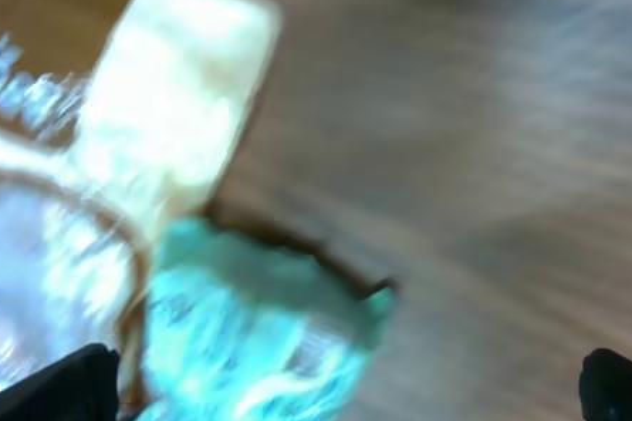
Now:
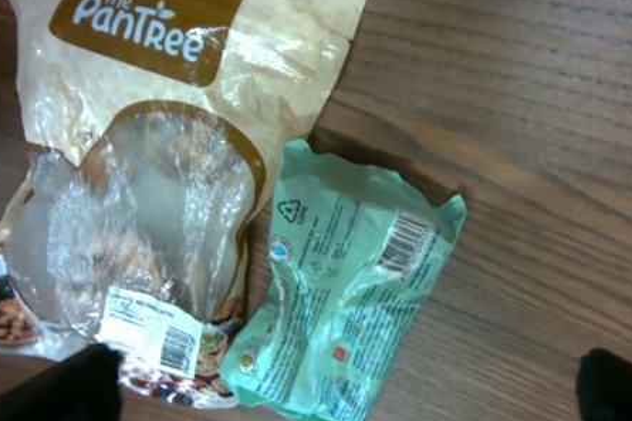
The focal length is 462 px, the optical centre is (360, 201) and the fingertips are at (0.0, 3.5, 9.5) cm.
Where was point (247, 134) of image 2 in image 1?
[118, 211]
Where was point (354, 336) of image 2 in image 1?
out of view
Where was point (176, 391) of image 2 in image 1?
out of view
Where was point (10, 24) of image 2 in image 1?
out of view
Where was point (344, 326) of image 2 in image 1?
out of view
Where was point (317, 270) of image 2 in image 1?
[204, 382]
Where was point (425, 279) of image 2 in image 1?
[341, 391]
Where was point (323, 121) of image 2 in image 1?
[224, 190]
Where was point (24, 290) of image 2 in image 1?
out of view
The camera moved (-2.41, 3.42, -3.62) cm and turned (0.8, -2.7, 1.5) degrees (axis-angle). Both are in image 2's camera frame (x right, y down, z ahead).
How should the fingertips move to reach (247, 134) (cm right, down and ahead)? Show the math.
Match in image 1: (118, 211)
Lens distortion: small
Corrected for the turn = (118, 211) rotated by (-0.8, 2.7, -1.5) degrees = (145, 223)
Shift in x = 145 - 247 = -102 px
Pixels from centre = 145 - 360 = -215 px
Depth = (focal length * move right - pixels from centre * move ahead) / shift = (462 * (-2.41) - (-215) * (-3.62)) / (-102) = (-1113.42 - 778.3) / (-102) = -1891.72 / (-102) = 18.5 cm
Right of the camera = (x - centre x) * depth / focal length = (247 - 360) * 18.5 / 462 = -4.5 cm
Down from the camera = (y - centre y) * depth / focal length = (134 - 201) * 18.5 / 462 = -2.7 cm
From the fingertips = (right, down, depth) - fingertips = (-4.5, -2.7, 18.5) - (0.0, 3.5, 9.5) = (-4.5, -6.2, 9.0) cm
If I closed now, would that point be between the fingertips? no
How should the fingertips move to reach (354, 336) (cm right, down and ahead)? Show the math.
Match in image 1: out of view, so can't triangulate
Depth by eye: about 19.9 cm
Right of the camera = (x - centre x) * depth / focal length = (354 - 360) * 19.9 / 462 = -0.3 cm
Down from the camera = (y - centre y) * depth / focal length = (336 - 201) * 19.9 / 462 = 5.8 cm
From the fingertips = (right, down, depth) - fingertips = (-0.3, 5.8, 19.9) - (0.0, 3.5, 9.5) = (-0.3, 2.3, 10.4) cm
If I closed now, would that point be between the fingertips? no
